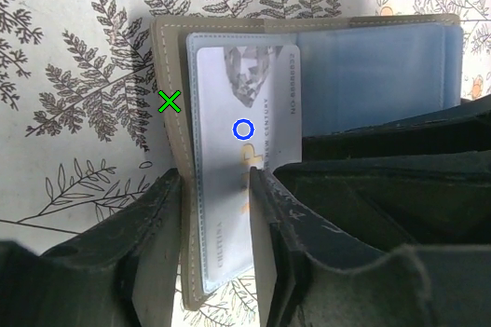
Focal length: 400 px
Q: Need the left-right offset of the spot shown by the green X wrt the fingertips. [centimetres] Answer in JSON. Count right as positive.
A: {"right_cm": -1.6}
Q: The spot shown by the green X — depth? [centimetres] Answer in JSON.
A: {"result_cm": 13.5}
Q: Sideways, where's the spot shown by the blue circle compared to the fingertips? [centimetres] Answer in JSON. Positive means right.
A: {"right_cm": 0.9}
